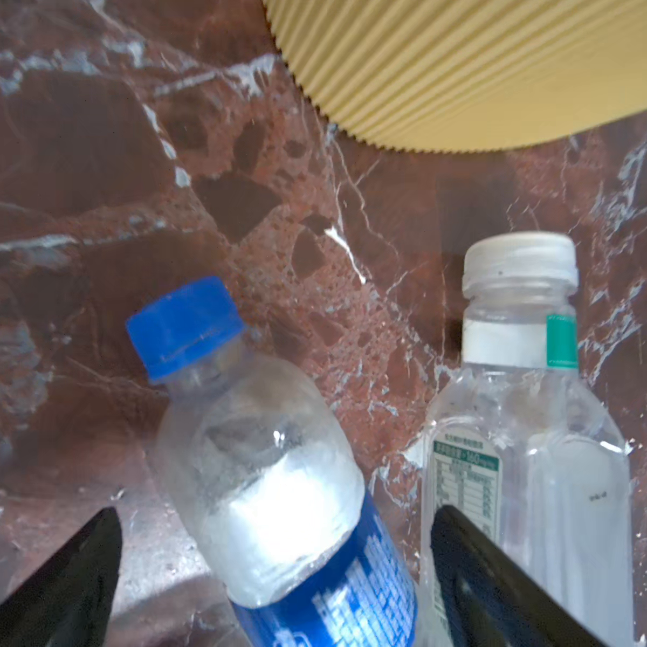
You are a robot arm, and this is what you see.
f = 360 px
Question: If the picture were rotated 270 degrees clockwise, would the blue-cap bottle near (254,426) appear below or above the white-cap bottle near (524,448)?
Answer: below

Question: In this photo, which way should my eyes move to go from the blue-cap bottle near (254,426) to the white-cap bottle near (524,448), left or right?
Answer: right

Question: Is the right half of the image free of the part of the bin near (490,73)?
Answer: no

